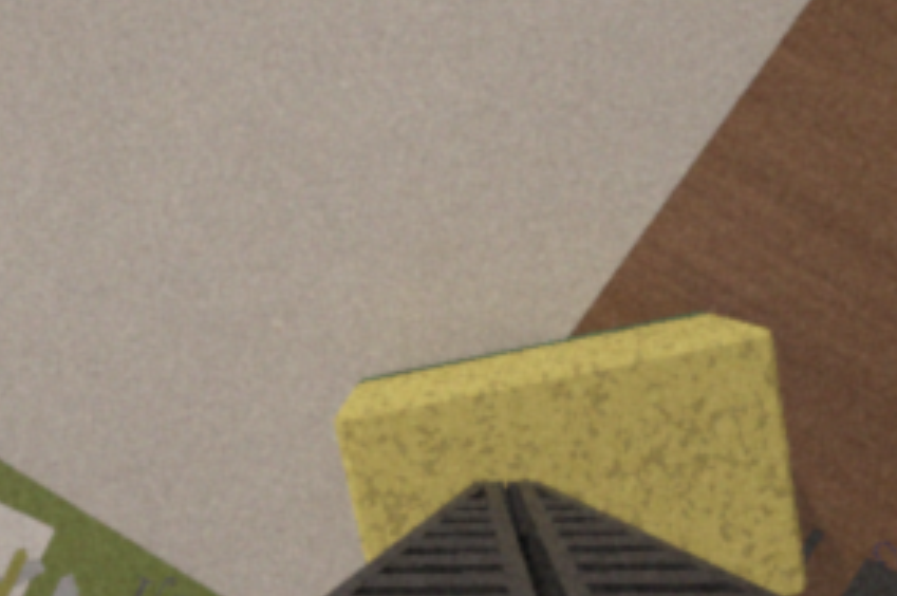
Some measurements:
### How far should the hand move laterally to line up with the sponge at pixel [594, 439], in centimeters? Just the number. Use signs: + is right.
2.1

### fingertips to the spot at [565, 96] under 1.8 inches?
no

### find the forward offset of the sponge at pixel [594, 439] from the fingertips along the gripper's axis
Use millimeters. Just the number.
15

